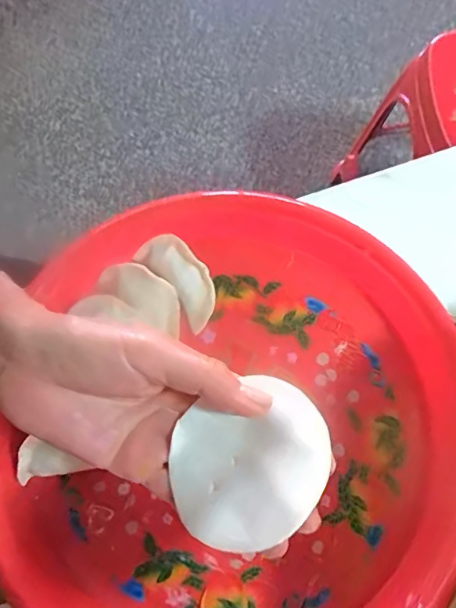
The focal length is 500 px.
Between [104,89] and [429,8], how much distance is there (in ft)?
2.806

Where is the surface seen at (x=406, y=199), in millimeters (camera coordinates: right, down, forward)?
(144, -85, 407)

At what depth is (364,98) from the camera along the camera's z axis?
46.92 inches

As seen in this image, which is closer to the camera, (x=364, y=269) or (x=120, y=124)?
(x=364, y=269)

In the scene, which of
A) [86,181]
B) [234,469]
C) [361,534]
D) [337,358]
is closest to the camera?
[234,469]

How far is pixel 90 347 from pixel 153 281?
12.9 cm

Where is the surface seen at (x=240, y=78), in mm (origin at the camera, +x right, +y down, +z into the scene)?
(30, -544, 1215)

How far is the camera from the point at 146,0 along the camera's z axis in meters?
1.271

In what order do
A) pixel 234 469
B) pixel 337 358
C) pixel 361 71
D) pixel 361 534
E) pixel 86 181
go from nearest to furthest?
pixel 234 469 < pixel 361 534 < pixel 337 358 < pixel 86 181 < pixel 361 71

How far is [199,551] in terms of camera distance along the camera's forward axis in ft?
1.030

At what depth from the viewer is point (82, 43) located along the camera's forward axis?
47.67 inches

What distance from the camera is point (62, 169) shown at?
111.9 centimetres

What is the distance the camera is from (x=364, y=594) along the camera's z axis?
308 mm

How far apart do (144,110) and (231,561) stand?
1.078 metres

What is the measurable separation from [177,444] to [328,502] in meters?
0.139

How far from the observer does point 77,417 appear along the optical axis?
0.757ft

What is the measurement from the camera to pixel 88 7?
1.241 metres

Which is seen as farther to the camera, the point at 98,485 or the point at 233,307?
the point at 233,307

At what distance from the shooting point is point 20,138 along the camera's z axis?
44.84 inches

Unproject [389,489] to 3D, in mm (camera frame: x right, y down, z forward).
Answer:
(107, 123, 329)

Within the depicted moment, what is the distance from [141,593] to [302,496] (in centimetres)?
16.3

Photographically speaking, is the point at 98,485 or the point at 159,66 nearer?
the point at 98,485

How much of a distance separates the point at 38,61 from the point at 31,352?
1.197 metres
